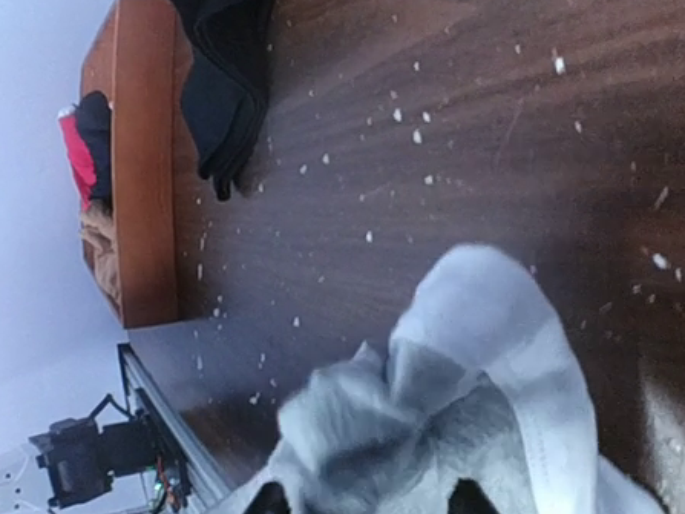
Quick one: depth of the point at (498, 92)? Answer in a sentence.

The camera is separated from the point at (498, 92) by 12.9 cm.

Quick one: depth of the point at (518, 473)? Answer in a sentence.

The camera is separated from the point at (518, 473) by 11.7 cm.

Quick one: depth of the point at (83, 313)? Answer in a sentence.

The camera is separated from the point at (83, 313) by 70.8 cm.

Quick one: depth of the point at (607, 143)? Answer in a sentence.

The camera is separated from the point at (607, 143) by 10.5 cm.

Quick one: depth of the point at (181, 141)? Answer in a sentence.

The camera is separated from the point at (181, 141) by 37.1 cm.

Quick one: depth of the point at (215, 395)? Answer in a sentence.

The camera is separated from the point at (215, 395) by 36.1 cm.

